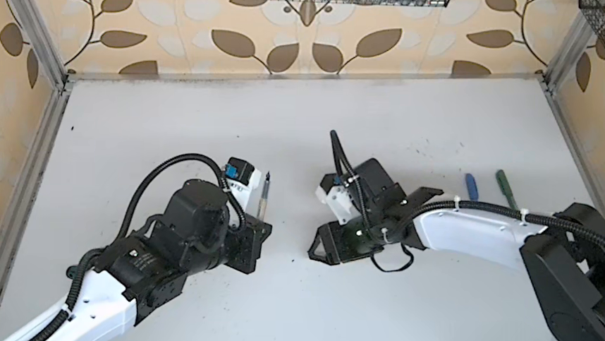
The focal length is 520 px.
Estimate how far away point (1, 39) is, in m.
1.034
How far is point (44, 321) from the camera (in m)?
0.486
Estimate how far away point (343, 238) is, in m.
0.830
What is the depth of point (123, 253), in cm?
56.9
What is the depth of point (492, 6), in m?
1.110
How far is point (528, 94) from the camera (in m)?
1.201
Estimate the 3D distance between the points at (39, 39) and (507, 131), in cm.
105.2
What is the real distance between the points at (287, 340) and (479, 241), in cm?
40.6
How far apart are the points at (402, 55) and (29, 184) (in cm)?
86.7
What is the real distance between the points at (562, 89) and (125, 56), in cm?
103.9
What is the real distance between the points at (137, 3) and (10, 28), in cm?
26.5
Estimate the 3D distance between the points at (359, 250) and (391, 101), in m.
0.482
